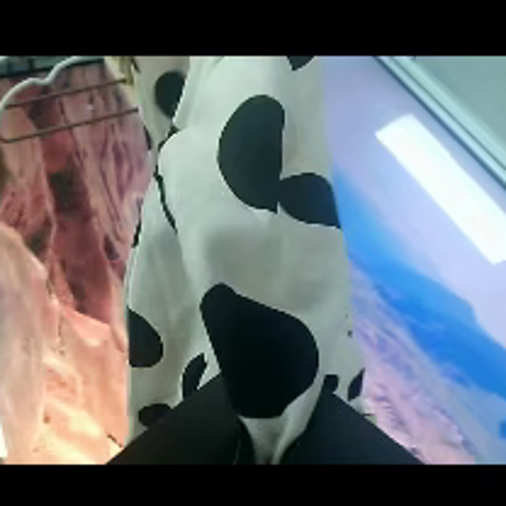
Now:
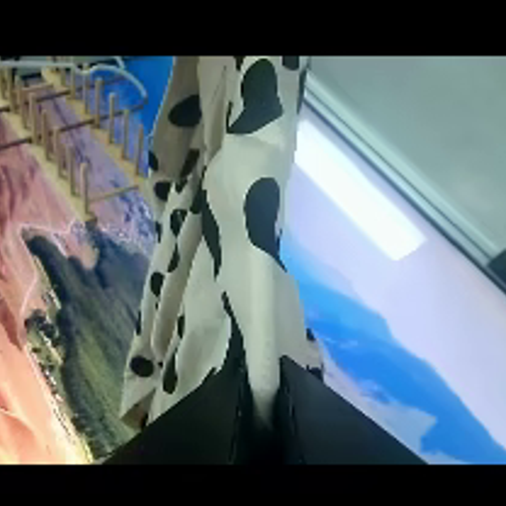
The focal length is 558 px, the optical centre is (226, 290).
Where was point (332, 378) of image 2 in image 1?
[410, 356]
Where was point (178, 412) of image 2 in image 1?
on the gripper
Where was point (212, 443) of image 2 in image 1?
on the gripper
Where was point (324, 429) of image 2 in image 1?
on the gripper
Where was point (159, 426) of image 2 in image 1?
on the gripper
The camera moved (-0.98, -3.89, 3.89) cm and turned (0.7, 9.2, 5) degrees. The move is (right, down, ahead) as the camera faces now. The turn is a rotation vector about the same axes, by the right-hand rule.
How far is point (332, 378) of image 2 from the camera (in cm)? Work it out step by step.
Same point in image 1: (410, 356)
Lens distortion: small
With the camera's turn undone = (410, 356) rotated by (-0.7, -9.2, -5) degrees = (320, 348)
Shift in y = 348 - 378 = -30 px
Pixels from centre = 348 - 290 = 58 px
Depth = (focal length * move down - pixels from centre * move ahead) / shift = (558 * (-3.89) - 58 * 3.89) / (-30) = (-2170.62 - 225.62) / (-30) = -2396.24 / (-30) = 79.9 cm
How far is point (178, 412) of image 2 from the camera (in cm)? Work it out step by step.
Same point in image 1: it moves with the camera, so can't triangulate
Depth ≈ 12.2 cm
